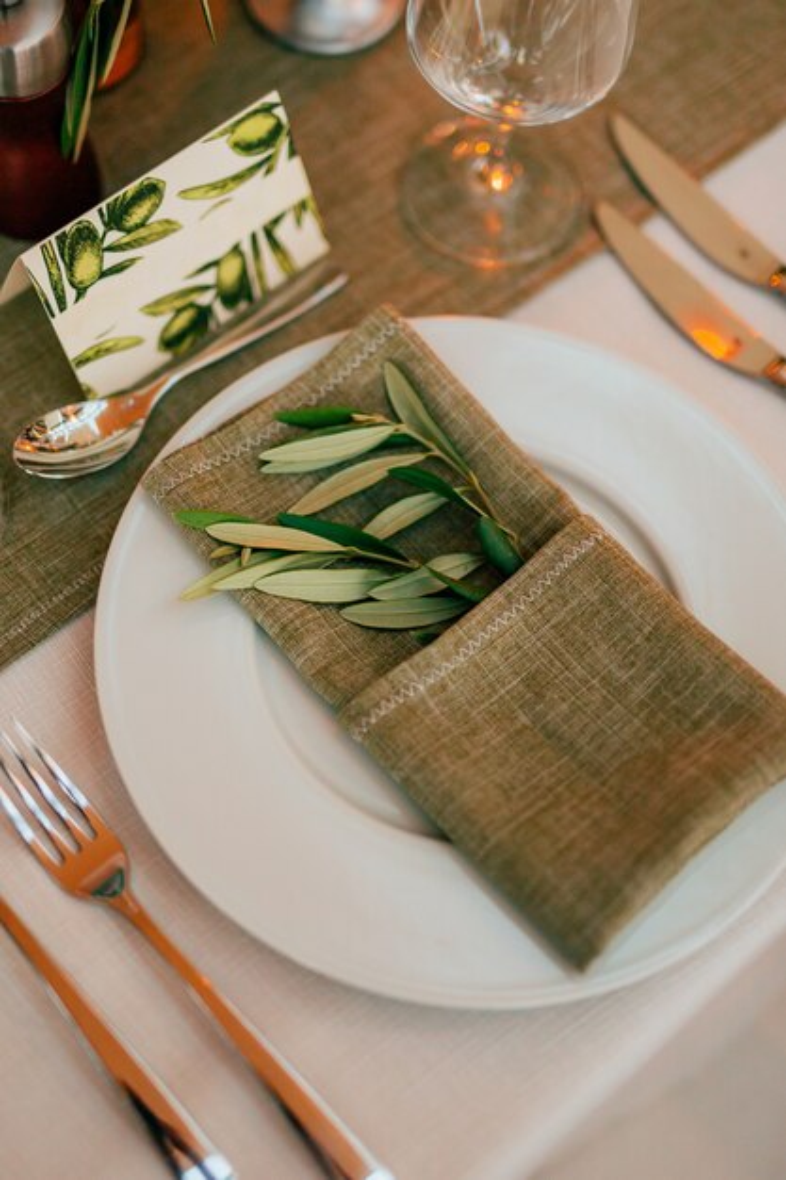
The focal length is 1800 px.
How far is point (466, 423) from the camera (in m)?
0.668
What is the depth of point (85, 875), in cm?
62.1
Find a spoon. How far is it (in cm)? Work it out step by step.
Position in the image: (131, 408)
Opposite edges: (21, 468), (345, 276)
Size in pixels = √((345 − 21)² + (468 − 276)²) = 377 px
True size ≈ 14.8 cm
Distance = focal length × true size / size in pixels = 1800 × 14.8 / 377 = 70.7 cm
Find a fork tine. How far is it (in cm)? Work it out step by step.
Position in the image: (59, 775)
Opposite edges: (14, 717), (98, 822)
Size in pixels = √((98 − 14)² + (822 − 717)²) = 134 px
True size ≈ 4.7 cm
Distance = focal length × true size / size in pixels = 1800 × 4.7 / 134 = 63.1 cm
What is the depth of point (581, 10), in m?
0.687
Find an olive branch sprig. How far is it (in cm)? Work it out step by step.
Position in the image: (366, 547)
Opposite edges: (181, 521), (491, 506)
Size in pixels = √((491 − 181)² + (521 − 506)²) = 310 px
True size ≈ 11.1 cm
Distance = focal length × true size / size in pixels = 1800 × 11.1 / 310 = 64.5 cm
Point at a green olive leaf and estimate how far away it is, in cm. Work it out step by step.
Position in the image: (272, 538)
Opposite edges: (206, 528), (345, 547)
Size in pixels = √((345 − 206)² + (547 − 528)²) = 140 px
True size ≈ 5.0 cm
Distance = focal length × true size / size in pixels = 1800 × 5.0 / 140 = 64.3 cm
